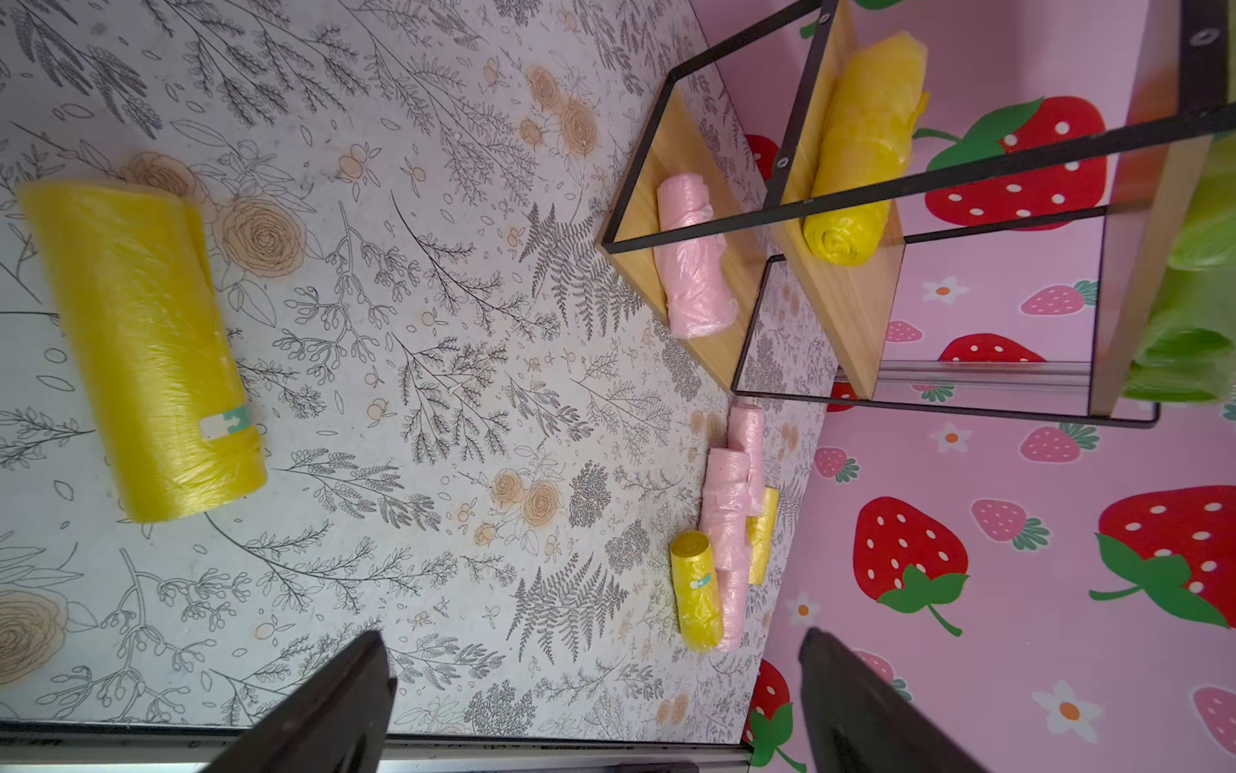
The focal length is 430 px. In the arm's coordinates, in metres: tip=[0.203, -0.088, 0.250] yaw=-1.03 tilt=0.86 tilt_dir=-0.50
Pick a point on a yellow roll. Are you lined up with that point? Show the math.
Yellow roll: pixel (118, 237)
Spot straight below the gripper: (323, 468)
Gap right in the image ≈ -0.075 m
Gap up in the image ≈ 0.107 m
Image right, in the arm's axes = (cos(yaw), sin(yaw)) = (cos(-1.03), sin(-1.03)) = (0.515, -0.857)
Image up, in the arm's axes = (-sin(yaw), cos(yaw)) = (0.857, 0.515)
Move = gap right × image right + gap up × image up = -0.075 × (0.515, -0.857) + 0.107 × (0.857, 0.515) = (0.053, 0.119) m
Target = tip + move = (0.203, -0.088) + (0.053, 0.119) = (0.256, 0.031) m
Length of the move = √(0.053² + 0.119²) = 0.130 m
Lined up (within 0.02 m)? 0.130 ≥ 0.02, so no
